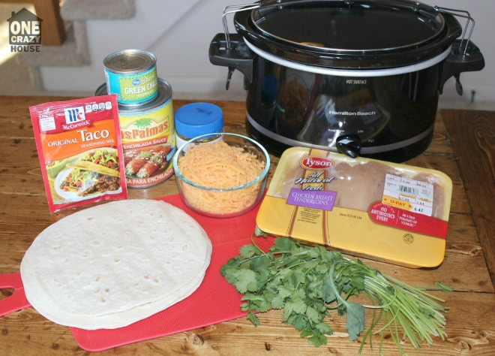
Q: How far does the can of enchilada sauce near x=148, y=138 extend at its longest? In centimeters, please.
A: 13.3cm
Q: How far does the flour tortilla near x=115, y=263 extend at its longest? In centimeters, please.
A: 21.1cm
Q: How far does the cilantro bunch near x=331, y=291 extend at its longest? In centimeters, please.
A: 24.1cm
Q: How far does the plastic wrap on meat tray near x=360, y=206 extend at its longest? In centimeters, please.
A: 21.2cm
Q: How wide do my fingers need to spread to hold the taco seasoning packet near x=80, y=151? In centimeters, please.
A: 9.8cm
